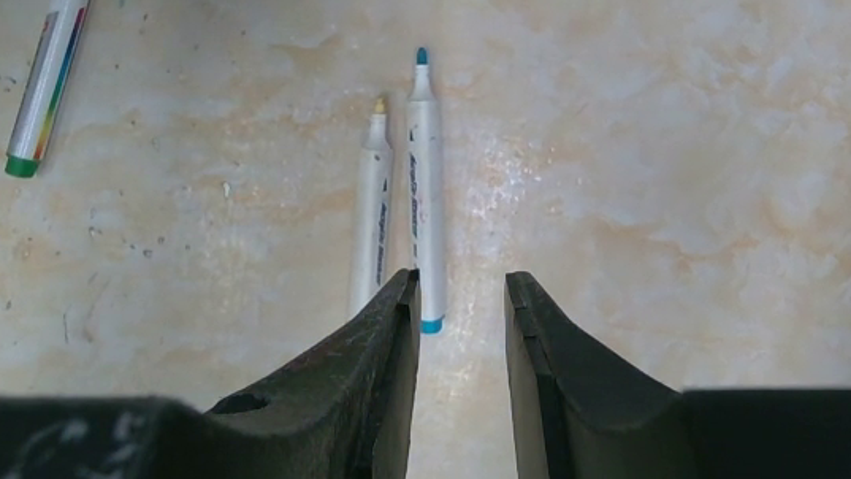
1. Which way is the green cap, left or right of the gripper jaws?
left
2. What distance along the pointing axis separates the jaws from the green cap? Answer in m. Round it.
0.07
